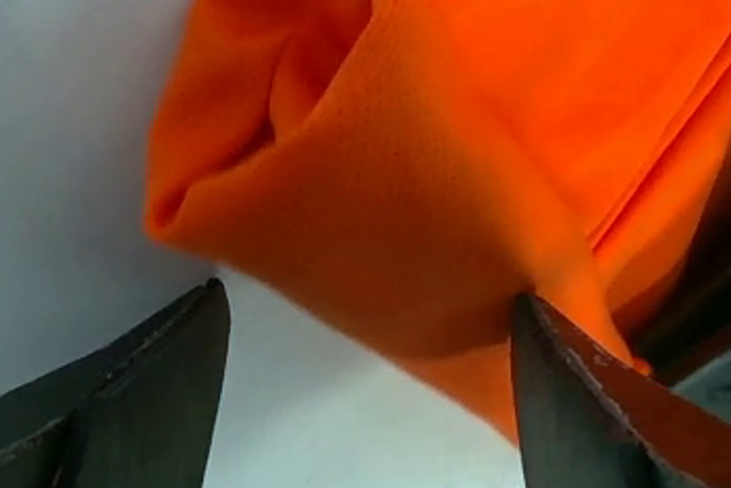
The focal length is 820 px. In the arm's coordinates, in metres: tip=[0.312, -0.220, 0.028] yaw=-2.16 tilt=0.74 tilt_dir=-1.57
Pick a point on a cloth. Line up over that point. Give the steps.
Cloth: pixel (399, 109)
Where the gripper would land: (367, 309)
Offset right in the picture ≈ -0.001 m
Offset up in the picture ≈ 0.043 m
Picture right, in the arm's axes = (cos(yaw), sin(yaw)) = (cos(-2.16), sin(-2.16)) = (-0.556, -0.831)
Picture up, in the arm's axes = (-sin(yaw), cos(yaw)) = (0.831, -0.556)
Move = offset right × picture right + offset up × picture up = -0.001 × (-0.556, -0.831) + 0.043 × (0.831, -0.556) = (0.036, -0.023) m
New position = tip + move = (0.312, -0.220) + (0.036, -0.023) = (0.348, -0.243) m
Distance to move = √(0.036² + (-0.023)²) = 0.043 m
Lined up already (within 0.02 m)? 0.043 ≥ 0.02, so no
